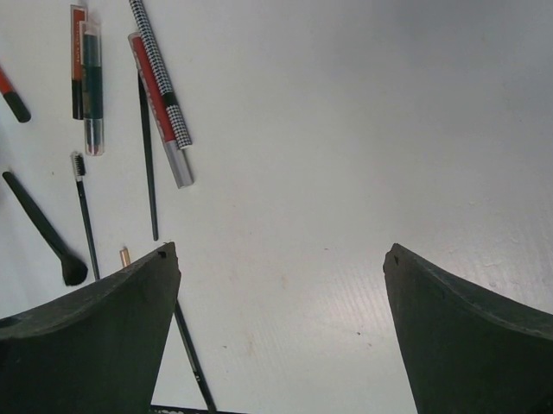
the surface at (458, 190) depth (centimeters): 20.5
the checked pencil seen at (166, 86) or the surface at (416, 134) in front: surface at (416, 134)
larger camera distance the surface at (16, 73) or the surface at (113, 296): surface at (16, 73)
